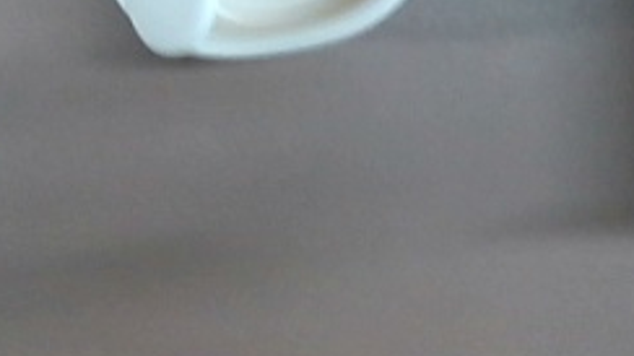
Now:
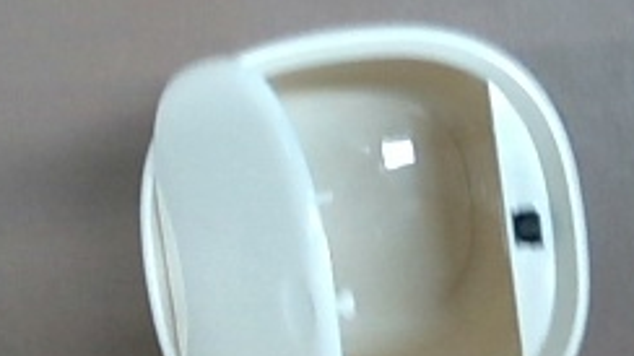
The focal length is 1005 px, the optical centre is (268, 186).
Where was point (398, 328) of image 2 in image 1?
[309, 3]
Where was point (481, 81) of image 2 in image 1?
out of view
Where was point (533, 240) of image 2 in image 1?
out of view
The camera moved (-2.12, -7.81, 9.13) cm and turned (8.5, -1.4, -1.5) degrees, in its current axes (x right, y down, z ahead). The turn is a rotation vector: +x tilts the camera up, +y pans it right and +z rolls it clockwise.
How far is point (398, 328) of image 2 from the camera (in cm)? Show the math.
Same point in image 1: (309, 3)
Lens distortion: small
Without the rotation = (309, 3) rotated by (-8.5, 1.4, 1.5) degrees = (336, 155)
Disparity in y = 155 - 328 = -173 px
Pixels from centre = 155 - 186 = -31 px
Depth = (focal length · move down - pixels from centre · move ahead) / disparity = (1005 · (-7.81) - (-31) · 9.13) / (-173) = (-7849.05 - (-283.03)) / (-173) = -7566.02 / (-173) = 43.7 cm
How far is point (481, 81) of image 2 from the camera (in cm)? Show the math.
Same point in image 1: out of view, so can't triangulate
Depth ≈ 29.8 cm
